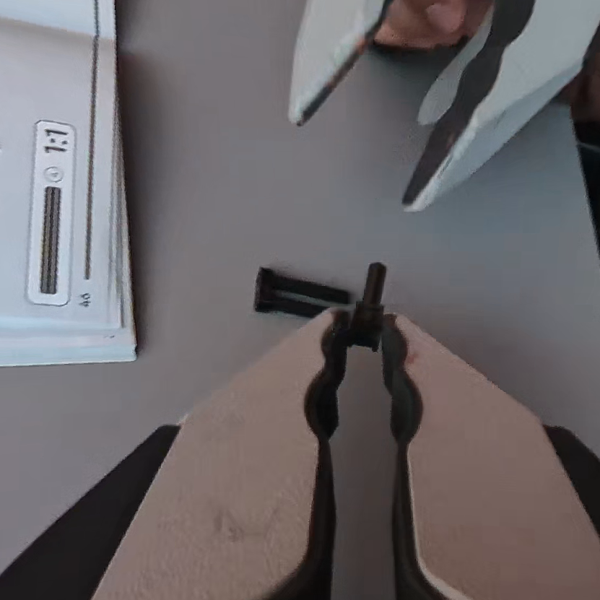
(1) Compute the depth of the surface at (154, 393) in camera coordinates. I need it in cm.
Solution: 17.0 centimeters
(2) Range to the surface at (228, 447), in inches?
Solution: 3.6 inches
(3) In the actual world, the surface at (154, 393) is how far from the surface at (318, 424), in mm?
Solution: 81 millimeters
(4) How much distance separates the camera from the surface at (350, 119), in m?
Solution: 0.247 meters
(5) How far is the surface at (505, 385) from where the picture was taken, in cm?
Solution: 20.0 centimeters
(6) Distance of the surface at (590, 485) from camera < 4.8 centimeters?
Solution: No
